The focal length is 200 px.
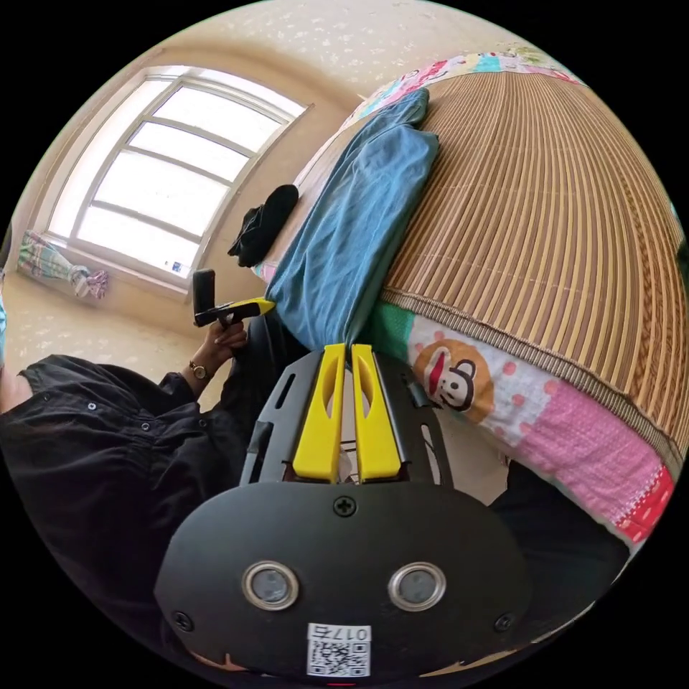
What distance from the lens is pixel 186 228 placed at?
111.4 centimetres

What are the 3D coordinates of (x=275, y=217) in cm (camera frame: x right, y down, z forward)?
(-26.6, -51.6, 64.5)

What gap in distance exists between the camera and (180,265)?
119.1 centimetres

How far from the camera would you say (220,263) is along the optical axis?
1.299 metres

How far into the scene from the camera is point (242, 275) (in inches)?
56.48

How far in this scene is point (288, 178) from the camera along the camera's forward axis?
1188 mm

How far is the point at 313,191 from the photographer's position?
1.776ft

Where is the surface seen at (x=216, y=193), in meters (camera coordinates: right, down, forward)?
(-1.018, -1.264, 1.103)

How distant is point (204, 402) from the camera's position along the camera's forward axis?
39.57 inches

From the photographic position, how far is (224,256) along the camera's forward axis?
1.290 m

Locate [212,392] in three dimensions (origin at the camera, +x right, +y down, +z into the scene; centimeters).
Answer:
(-84.4, 25.3, 111.9)

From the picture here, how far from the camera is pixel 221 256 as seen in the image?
1278 mm
